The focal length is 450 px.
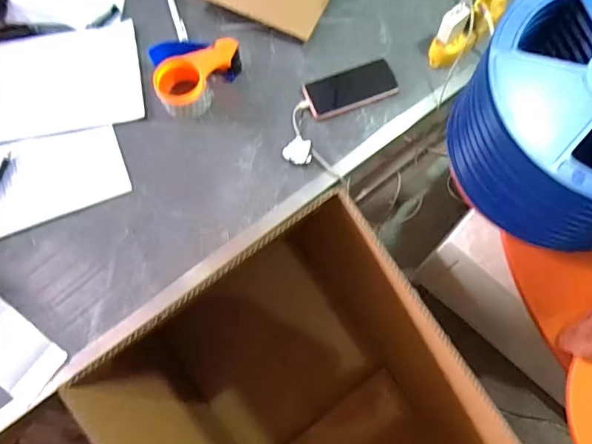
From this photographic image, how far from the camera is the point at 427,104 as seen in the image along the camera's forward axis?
77.1 cm

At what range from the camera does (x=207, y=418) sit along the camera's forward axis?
0.948 metres

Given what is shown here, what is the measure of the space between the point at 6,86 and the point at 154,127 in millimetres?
241

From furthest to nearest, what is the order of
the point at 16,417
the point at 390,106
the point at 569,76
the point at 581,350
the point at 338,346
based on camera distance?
the point at 338,346
the point at 390,106
the point at 16,417
the point at 581,350
the point at 569,76

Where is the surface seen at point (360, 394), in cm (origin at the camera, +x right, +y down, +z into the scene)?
(14.3, 38.2, 99.4)

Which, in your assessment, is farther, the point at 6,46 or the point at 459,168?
the point at 6,46

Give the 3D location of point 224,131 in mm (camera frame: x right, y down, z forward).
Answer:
(-119, -151, 768)

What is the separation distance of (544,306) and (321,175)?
15.30 inches

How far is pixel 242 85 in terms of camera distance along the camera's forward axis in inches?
31.73

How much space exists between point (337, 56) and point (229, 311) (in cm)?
54.4

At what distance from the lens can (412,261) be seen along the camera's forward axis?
1186 millimetres

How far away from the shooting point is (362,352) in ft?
3.276

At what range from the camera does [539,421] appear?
1.010 meters

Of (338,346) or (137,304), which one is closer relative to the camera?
(137,304)

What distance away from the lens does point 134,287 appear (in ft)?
2.314

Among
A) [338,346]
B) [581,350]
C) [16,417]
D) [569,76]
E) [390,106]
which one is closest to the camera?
[569,76]

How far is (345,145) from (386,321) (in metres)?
0.435

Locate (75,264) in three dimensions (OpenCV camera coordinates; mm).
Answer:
(-337, 66, 715)

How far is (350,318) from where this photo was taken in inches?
39.22

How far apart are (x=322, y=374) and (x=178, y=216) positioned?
19.78 inches

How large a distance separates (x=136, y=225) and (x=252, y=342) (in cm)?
38.1

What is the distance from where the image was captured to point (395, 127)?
2.528 feet

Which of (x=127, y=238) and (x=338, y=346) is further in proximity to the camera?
(x=338, y=346)
